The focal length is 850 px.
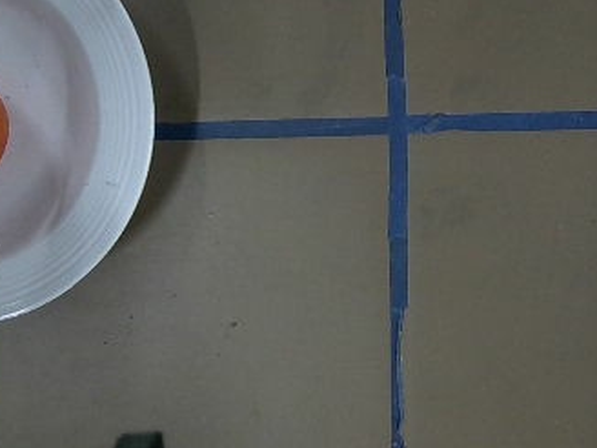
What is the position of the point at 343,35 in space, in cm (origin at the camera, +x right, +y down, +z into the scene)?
(2.4, -10.2, 45.3)

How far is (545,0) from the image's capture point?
439 millimetres

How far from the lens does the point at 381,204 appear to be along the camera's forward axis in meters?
0.468

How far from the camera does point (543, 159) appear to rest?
455 mm

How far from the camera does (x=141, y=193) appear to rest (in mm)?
480

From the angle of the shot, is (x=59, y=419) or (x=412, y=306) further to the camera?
(x=59, y=419)

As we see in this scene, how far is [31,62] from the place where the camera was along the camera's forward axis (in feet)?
1.532

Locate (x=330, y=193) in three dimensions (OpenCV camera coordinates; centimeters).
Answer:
(1.8, -1.7, 47.0)

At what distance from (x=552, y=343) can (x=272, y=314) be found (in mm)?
158

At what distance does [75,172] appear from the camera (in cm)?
46.3

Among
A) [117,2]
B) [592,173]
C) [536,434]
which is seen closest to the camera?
[117,2]

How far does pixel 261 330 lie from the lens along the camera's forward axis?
0.488 metres

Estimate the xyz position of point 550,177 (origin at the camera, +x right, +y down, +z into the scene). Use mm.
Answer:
(138, -25, 457)

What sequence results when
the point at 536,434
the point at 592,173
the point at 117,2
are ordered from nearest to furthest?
the point at 117,2
the point at 592,173
the point at 536,434

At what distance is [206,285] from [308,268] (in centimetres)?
5.8

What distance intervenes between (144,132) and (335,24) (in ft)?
0.383

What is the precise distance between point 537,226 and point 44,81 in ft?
0.927

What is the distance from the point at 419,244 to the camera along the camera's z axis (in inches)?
18.53

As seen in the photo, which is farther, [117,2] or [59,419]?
[59,419]

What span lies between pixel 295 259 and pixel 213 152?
75 mm

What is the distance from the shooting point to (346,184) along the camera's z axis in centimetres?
46.8

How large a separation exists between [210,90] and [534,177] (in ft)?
0.605
